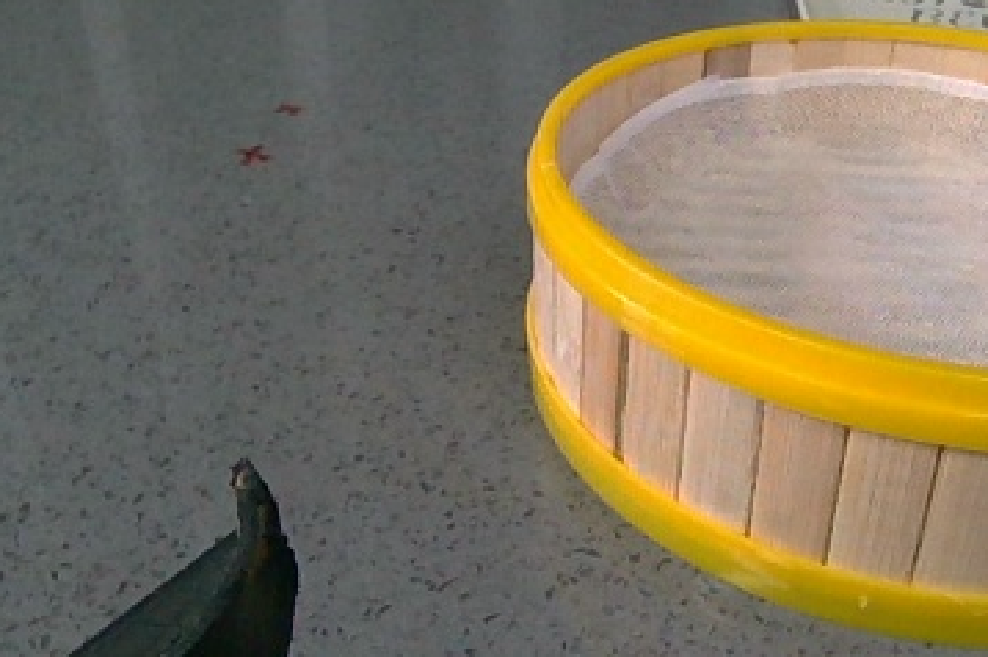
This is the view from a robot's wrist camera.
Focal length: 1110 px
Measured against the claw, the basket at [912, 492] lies right.
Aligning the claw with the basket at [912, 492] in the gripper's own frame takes 4 centimeters right and 7 centimeters down.
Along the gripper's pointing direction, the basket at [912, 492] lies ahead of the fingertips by 9 centimeters.
